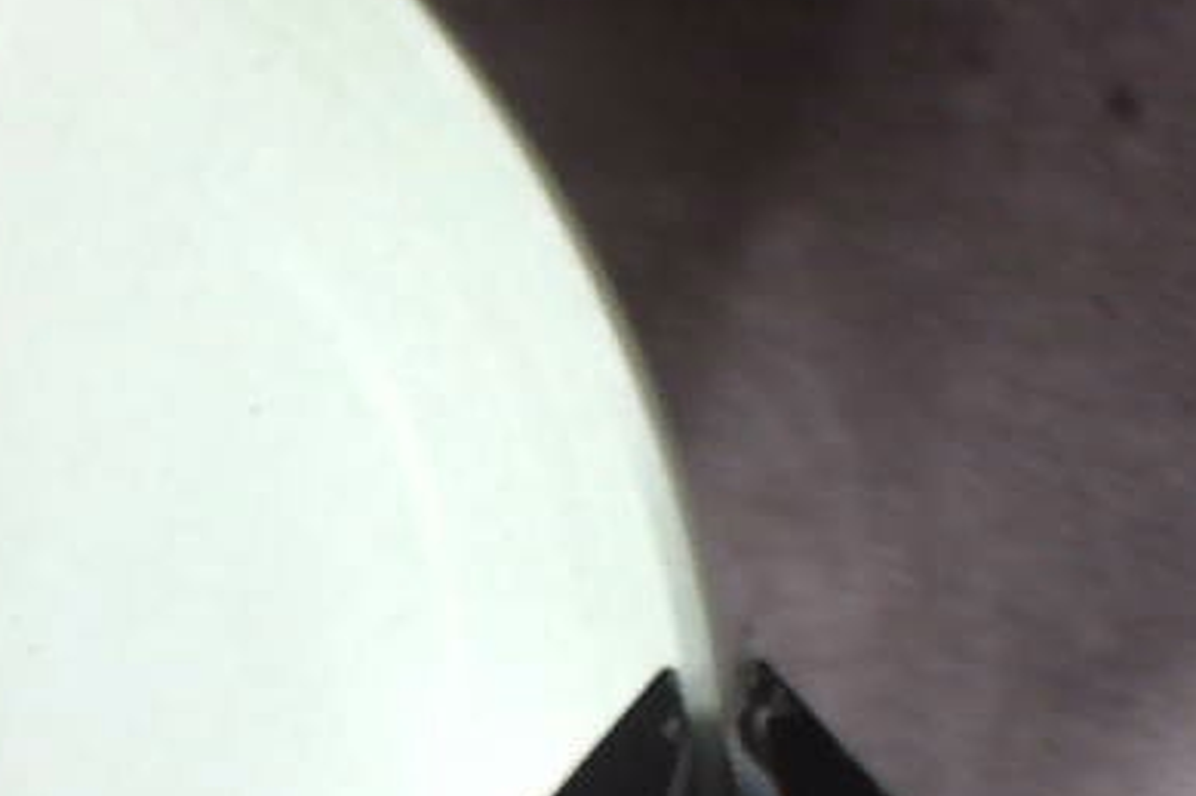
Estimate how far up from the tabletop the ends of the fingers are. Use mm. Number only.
89
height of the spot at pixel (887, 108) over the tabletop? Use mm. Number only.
0
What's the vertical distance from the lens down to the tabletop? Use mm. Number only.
212
